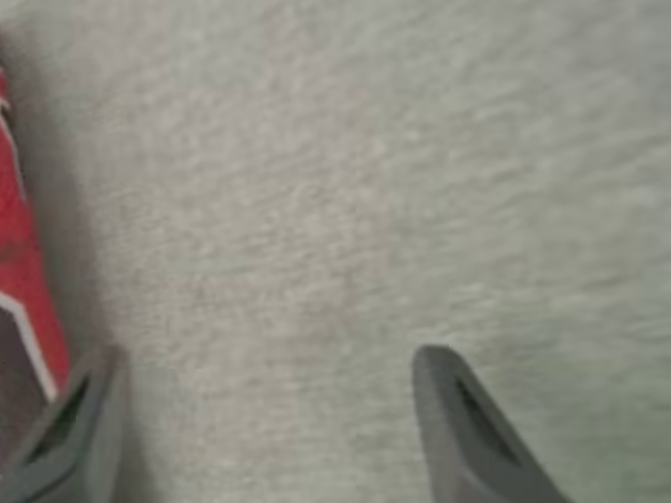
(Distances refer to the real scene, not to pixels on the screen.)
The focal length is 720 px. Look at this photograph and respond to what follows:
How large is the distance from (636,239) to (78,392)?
0.085m

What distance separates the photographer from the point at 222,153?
148mm

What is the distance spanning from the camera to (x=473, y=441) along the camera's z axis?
3.38 inches

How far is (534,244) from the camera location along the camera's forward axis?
0.120 meters

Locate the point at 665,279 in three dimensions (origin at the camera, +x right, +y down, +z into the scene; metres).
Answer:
(0.049, 0.004, 0.111)

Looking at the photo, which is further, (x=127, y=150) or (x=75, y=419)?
(x=127, y=150)

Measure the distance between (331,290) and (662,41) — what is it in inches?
2.58

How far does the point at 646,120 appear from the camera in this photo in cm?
11.3

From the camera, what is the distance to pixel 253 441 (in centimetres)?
14.4

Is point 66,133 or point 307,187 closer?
point 307,187

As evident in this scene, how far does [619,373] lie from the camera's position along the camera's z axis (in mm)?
113

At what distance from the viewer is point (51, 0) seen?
17.5 centimetres

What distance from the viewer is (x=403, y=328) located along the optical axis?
12.9 centimetres

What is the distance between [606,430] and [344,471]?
4.7cm

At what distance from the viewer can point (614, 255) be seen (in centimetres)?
11.5

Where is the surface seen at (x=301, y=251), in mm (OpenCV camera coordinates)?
(-7, 0, 139)

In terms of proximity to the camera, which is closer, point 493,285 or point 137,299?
point 493,285

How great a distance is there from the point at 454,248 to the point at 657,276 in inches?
1.23

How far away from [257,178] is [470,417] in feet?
0.234

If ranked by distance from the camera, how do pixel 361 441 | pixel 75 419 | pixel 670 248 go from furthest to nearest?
pixel 361 441, pixel 670 248, pixel 75 419

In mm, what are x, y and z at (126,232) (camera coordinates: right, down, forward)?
(-47, -4, 160)

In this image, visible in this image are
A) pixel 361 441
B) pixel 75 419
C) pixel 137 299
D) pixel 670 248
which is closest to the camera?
pixel 75 419
